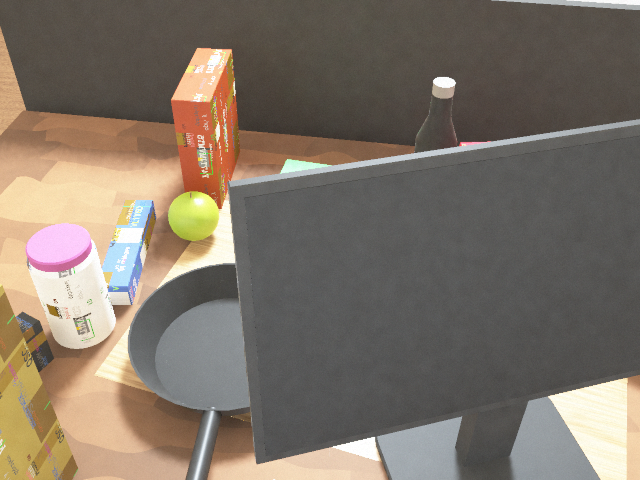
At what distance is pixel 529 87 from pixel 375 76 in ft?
0.850

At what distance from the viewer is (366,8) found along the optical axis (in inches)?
44.31

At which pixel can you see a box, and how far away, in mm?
(207, 123), 1007 mm

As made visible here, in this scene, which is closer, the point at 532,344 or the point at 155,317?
the point at 532,344

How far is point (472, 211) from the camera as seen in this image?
0.493 metres

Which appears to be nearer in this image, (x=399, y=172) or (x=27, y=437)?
(x=399, y=172)

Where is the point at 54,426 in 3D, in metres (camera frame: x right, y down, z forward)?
(-0.267, 0.187, 0.700)

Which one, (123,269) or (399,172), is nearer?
(399,172)

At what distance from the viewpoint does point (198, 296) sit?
94.6 cm

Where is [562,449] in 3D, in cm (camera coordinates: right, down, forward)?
(27.0, 23.4, 77.7)

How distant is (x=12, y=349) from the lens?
1.994 ft

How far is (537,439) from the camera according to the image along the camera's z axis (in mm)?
787

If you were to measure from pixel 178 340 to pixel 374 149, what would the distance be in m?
0.528

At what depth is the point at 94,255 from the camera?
0.833 meters

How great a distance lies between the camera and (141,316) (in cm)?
88.4

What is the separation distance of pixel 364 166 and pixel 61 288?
509mm

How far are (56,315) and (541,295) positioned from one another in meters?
0.573

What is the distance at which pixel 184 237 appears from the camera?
102.6cm
